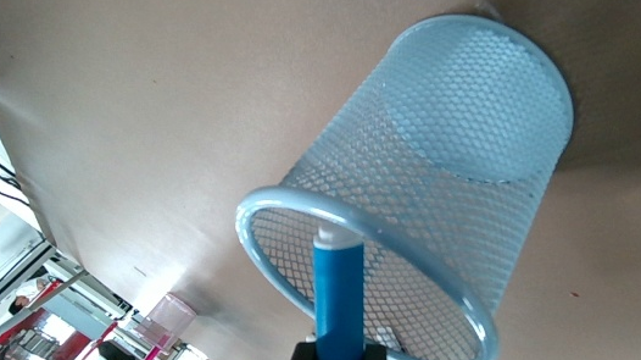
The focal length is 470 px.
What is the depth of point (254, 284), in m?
0.588
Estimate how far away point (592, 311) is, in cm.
25.7
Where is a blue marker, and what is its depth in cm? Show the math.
Location: (339, 327)
Edges: (317, 356), (362, 356)
Apparent size = 362 - 317 = 45 px
Actual size ≈ 1.4 cm
Distance from the camera = focal length * actual size / apparent size = 470 * 1.4 / 45 = 14.6 cm
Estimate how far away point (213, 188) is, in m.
0.411
